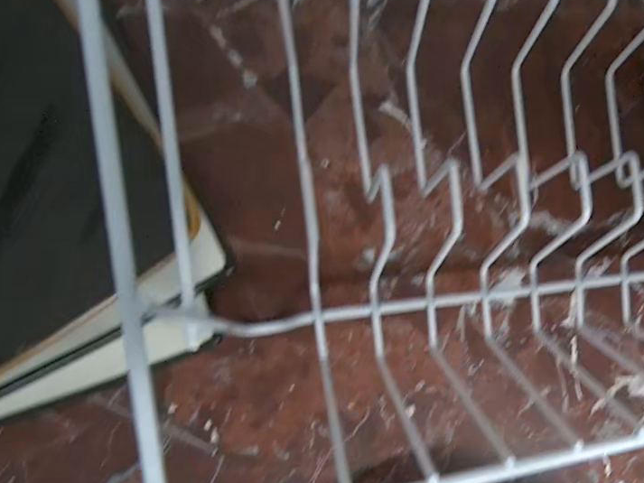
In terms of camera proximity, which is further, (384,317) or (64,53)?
(384,317)

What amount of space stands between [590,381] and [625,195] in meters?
0.099

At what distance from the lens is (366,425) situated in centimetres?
29.4

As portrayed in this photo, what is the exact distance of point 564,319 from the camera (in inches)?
11.92

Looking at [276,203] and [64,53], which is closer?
[64,53]

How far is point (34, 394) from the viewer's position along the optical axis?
0.896 feet

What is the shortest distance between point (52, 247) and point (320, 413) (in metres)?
0.117

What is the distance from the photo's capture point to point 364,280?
0.995ft

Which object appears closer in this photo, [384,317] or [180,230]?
[180,230]

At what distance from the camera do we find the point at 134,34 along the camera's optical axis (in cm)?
31.6

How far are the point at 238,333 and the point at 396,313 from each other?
0.071m

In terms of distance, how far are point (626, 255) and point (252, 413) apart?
0.669ft

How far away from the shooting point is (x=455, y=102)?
0.316 m

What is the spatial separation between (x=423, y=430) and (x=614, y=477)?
0.111m

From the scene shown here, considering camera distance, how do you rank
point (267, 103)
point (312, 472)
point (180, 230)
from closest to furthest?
1. point (180, 230)
2. point (312, 472)
3. point (267, 103)

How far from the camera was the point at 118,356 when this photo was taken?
0.273 m

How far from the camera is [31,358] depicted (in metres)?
0.264

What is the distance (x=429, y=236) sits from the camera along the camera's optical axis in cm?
30.7

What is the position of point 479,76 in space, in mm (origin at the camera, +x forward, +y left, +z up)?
(318, -80, 79)

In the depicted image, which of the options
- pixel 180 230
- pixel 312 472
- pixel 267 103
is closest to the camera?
pixel 180 230

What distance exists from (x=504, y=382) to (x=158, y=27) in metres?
0.213

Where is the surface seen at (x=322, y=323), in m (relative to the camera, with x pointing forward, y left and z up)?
(0.293, -0.001, -0.036)

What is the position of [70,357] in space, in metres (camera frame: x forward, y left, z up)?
(0.268, 0.089, -0.043)
